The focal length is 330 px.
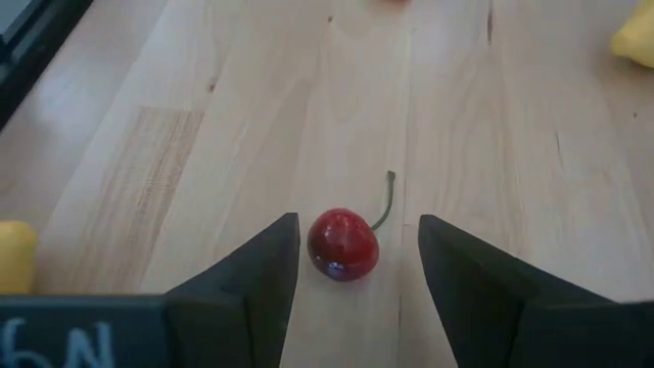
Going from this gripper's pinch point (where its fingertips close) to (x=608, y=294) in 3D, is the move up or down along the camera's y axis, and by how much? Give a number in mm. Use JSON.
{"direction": "down", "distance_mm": 22}

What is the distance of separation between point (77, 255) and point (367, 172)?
11.8 centimetres

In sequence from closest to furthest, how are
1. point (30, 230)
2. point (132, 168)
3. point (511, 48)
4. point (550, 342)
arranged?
point (550, 342) < point (30, 230) < point (132, 168) < point (511, 48)

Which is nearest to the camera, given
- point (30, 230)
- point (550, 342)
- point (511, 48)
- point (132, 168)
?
point (550, 342)

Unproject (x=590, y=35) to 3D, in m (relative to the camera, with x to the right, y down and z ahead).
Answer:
(0.148, -0.084, 0.186)

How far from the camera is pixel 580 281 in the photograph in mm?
122

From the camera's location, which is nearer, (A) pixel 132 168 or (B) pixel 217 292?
(B) pixel 217 292

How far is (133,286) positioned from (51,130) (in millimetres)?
90

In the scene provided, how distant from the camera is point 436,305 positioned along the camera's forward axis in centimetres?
9.5

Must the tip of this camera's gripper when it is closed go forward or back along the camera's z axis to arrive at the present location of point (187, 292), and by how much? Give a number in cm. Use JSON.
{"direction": "back", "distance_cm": 4.8}

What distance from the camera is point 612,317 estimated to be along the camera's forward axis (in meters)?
0.044

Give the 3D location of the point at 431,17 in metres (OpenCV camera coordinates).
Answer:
(0.060, -0.097, 0.192)

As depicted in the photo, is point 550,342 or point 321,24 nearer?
point 550,342

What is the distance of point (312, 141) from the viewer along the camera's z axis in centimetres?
15.0

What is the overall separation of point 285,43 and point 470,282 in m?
0.154

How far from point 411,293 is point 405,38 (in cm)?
13.7

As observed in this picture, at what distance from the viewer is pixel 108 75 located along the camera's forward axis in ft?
0.553

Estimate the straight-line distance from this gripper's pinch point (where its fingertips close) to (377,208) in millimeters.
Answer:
29

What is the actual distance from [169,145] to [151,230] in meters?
0.040

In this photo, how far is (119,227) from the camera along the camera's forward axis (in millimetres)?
130

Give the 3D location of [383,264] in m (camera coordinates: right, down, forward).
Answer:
(0.021, 0.030, 0.124)

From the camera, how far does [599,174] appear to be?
143mm

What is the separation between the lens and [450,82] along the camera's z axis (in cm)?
16.8

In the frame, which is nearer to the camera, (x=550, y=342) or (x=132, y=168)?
(x=550, y=342)

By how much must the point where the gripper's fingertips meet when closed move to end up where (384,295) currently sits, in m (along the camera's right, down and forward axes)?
(0.010, 0.021, 0.010)

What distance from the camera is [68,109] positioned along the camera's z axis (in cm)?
15.8

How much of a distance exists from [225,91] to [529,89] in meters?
0.152
